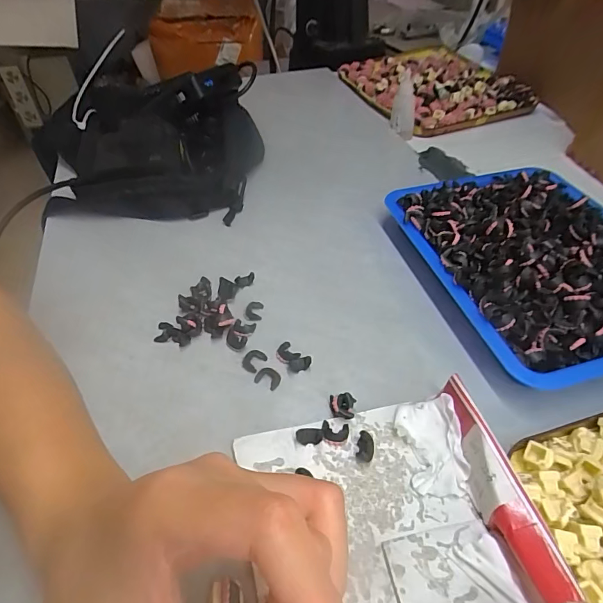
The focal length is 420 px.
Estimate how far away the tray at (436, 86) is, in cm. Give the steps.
Edges: (337, 71), (537, 104)
Physical span: about 29.6 cm
Span in the image = sqrt((537 - 337)^2 + (104 - 71)^2) = 203 px
Depth = focal length * physical span / span in the image = 420 * 29.6 / 203 = 61.2 cm
